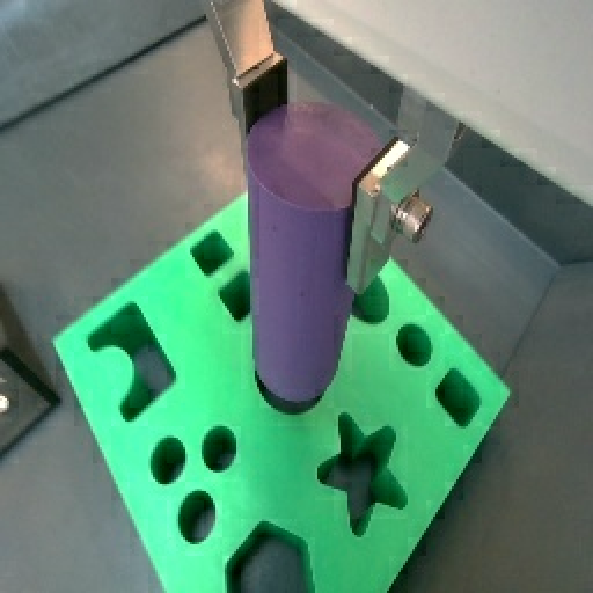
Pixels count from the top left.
1. Given point (550, 309) and point (28, 72), return the one closer to the camera.
point (550, 309)
2. Taking point (441, 63) as the closer one, how much farther is point (31, 369)?
17.6 cm
3. How much farther away does point (216, 105) sit than point (186, 343)?
18.2 cm
